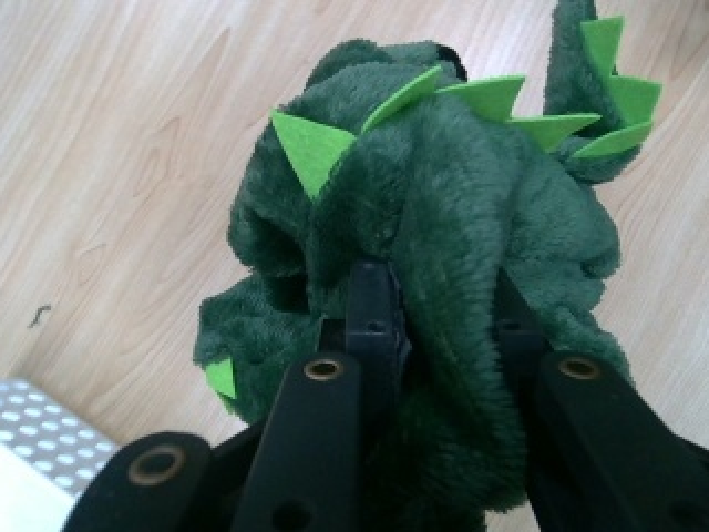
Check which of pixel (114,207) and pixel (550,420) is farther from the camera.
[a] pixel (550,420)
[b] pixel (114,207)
b
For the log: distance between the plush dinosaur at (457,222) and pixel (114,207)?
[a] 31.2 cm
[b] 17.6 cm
a
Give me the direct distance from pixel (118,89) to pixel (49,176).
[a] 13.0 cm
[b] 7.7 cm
b
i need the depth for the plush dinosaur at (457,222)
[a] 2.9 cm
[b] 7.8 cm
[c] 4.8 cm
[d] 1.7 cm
b
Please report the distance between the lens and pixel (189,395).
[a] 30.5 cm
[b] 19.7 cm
a
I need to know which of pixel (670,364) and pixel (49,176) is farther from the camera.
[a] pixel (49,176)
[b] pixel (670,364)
a
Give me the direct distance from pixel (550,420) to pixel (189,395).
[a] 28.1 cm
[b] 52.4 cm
a
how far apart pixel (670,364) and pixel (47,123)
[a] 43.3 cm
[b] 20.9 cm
a
